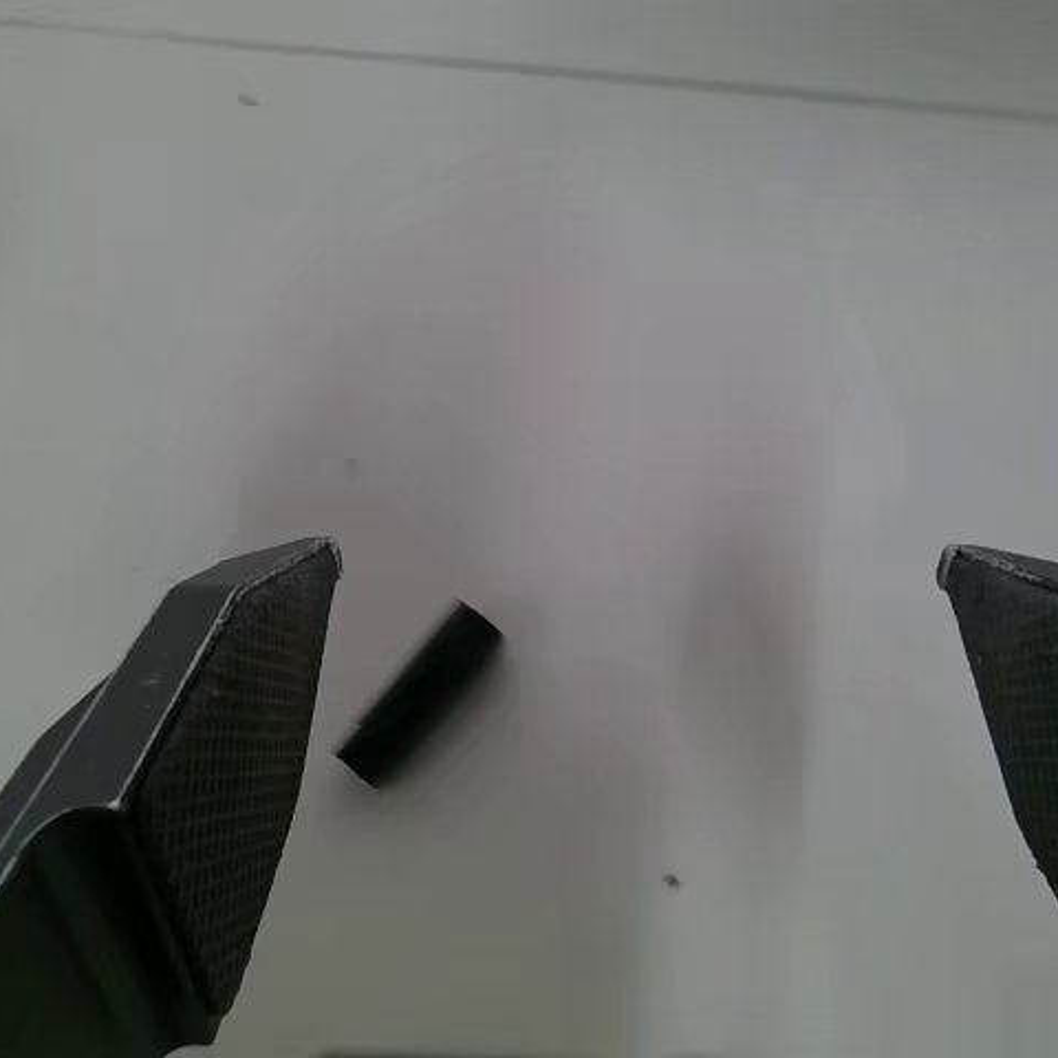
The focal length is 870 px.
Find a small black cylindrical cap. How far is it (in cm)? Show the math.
Location: (422, 695)
Edge pixels: (357, 776), (487, 617)
Size in pixels = √((487 − 357)² + (776 − 617)²) = 205 px
Real size ≈ 3.3 cm
Distance = focal length × real size ÷ size in pixels = 870 × 3.3 ÷ 205 = 14.0 cm
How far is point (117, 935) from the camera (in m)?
0.060
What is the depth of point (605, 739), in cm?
13.9
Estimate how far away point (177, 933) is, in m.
0.062
